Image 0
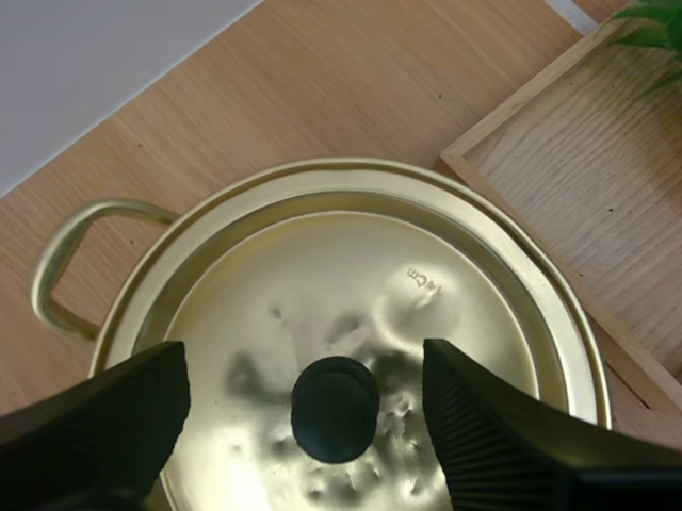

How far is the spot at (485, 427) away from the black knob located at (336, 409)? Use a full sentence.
distance from the spot at (485, 427) to the black knob located at (336, 409) is roughly 5 cm
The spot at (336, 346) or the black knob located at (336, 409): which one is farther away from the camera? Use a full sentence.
As for the spot at (336, 346) and the black knob located at (336, 409), the farther away is the spot at (336, 346).
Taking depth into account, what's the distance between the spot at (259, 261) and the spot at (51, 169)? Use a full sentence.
distance from the spot at (259, 261) to the spot at (51, 169) is roughly 17 cm
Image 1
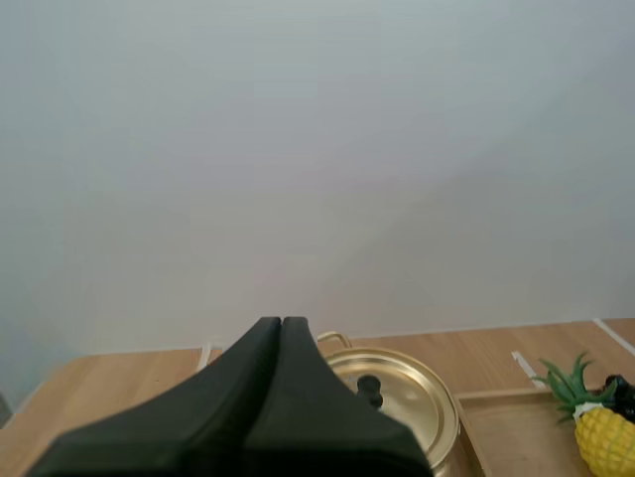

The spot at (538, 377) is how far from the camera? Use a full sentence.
In this image, the depth of the spot at (538, 377) is roughly 50 cm.
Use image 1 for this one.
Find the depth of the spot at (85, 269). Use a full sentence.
The camera sees the spot at (85, 269) at a depth of 52 cm.
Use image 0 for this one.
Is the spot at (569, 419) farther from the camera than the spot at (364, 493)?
Nope
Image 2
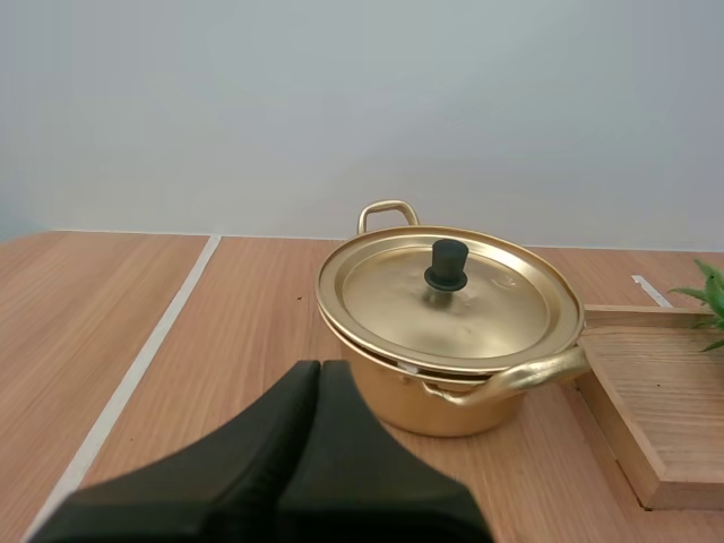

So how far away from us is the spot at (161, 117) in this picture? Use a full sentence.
As far as I can tell, the spot at (161, 117) is 42 cm from the camera.
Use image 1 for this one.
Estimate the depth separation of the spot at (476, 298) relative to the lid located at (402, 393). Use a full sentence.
The spot at (476, 298) sits deeper in the scene than the lid located at (402, 393), by 18 cm.
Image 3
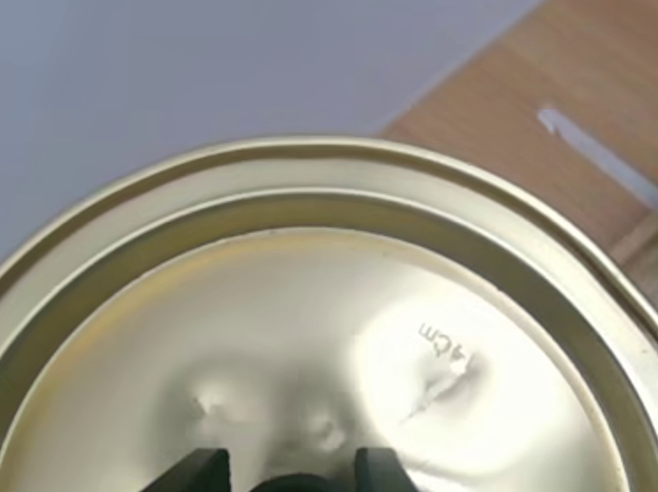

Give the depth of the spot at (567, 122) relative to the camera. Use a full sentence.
In camera coordinates, the spot at (567, 122) has a depth of 39 cm.
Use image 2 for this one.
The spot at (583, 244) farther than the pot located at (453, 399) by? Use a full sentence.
The front-to-back separation from the pot located at (453, 399) back to the spot at (583, 244) is 28 cm.
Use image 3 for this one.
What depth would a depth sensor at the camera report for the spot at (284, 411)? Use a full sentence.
Seen from the camera, the spot at (284, 411) lies at a depth of 14 cm.
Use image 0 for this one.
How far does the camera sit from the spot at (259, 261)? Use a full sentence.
From the lens, the spot at (259, 261) is about 15 cm away.
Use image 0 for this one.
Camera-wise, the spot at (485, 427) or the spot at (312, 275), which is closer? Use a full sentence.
When the spot at (485, 427) and the spot at (312, 275) are compared by distance to the camera, the closer is the spot at (485, 427).
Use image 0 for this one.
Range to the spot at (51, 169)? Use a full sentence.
The photo places the spot at (51, 169) at a depth of 23 cm.
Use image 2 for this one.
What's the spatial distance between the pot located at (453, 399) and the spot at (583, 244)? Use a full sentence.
The spot at (583, 244) lies at a distance from the pot located at (453, 399) of about 36 cm.
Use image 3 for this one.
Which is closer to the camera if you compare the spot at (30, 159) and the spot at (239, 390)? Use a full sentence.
Depth-wise, of the spot at (30, 159) and the spot at (239, 390), the nearer is the spot at (239, 390).
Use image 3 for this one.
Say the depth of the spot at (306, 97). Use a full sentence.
The estimated depth of the spot at (306, 97) from the camera is 40 cm.
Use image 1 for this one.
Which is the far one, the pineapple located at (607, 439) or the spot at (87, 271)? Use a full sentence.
Of the pineapple located at (607, 439) and the spot at (87, 271), the camera is farther from the spot at (87, 271).
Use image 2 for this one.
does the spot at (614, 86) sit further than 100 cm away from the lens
Nope
